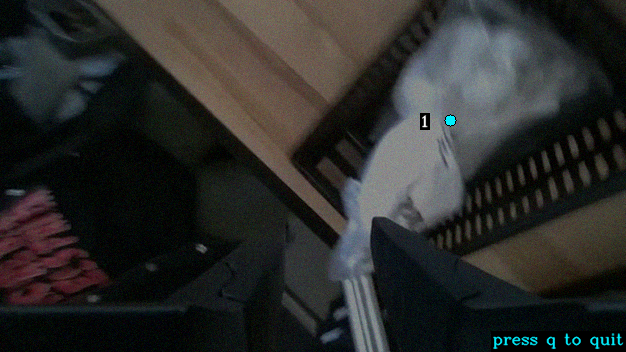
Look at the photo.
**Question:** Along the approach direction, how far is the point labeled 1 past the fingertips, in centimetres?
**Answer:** 5.3

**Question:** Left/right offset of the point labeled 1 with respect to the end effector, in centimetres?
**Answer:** right by 5.7

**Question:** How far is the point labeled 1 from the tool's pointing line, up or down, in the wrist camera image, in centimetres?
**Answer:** up by 2.4

